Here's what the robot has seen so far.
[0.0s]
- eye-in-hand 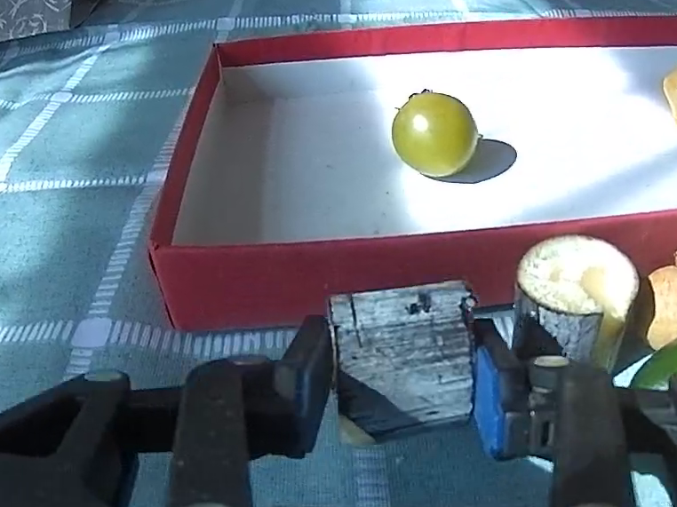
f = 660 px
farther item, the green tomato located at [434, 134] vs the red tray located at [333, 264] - the green tomato
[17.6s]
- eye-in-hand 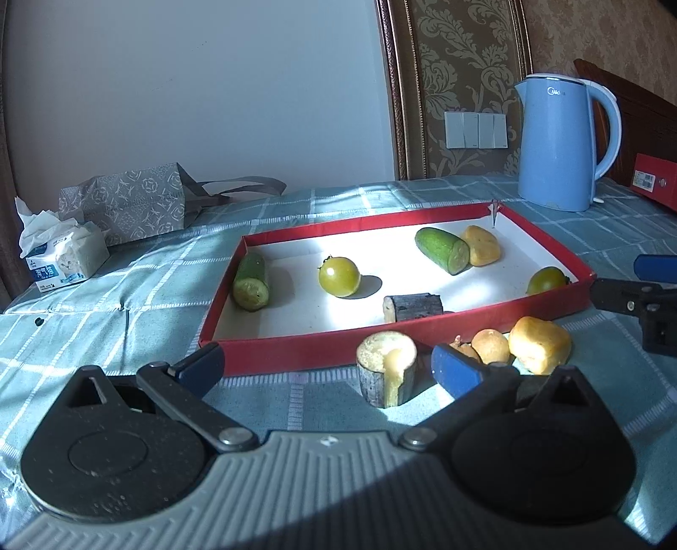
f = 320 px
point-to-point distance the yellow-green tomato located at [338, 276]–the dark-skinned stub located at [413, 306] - 8 centimetres
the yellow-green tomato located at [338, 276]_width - 4 centimetres
